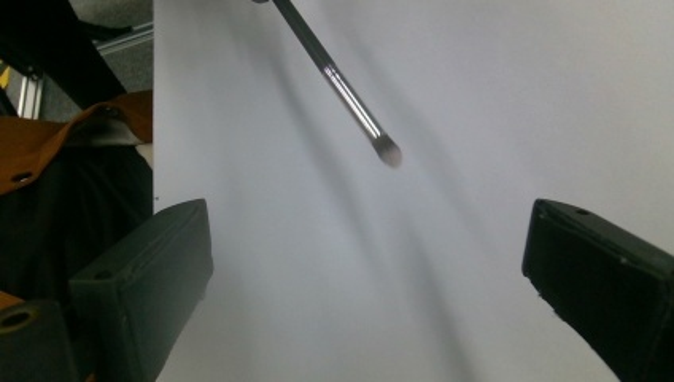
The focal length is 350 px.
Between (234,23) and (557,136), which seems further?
(234,23)

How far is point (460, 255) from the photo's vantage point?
0.171 metres

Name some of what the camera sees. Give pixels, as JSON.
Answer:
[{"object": "brush", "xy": [350, 99]}]

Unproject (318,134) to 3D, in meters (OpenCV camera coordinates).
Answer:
(-0.011, -0.033, 0.208)

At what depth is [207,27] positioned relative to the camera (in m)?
0.256

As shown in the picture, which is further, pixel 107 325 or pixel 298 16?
pixel 298 16

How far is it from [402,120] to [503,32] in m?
0.090

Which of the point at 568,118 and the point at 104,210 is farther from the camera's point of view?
the point at 104,210

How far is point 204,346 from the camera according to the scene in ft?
0.559

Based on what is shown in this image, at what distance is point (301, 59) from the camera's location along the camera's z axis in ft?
0.762

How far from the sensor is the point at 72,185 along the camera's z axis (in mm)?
282

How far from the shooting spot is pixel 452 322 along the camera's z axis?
16.1 cm

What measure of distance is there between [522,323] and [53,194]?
328 millimetres

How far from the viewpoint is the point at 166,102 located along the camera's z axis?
0.765 feet

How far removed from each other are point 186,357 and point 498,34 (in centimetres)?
25.9

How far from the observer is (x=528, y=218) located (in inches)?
6.84

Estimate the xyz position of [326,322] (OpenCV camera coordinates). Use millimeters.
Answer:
(-5, 64, 168)

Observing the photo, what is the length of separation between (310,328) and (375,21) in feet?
0.654
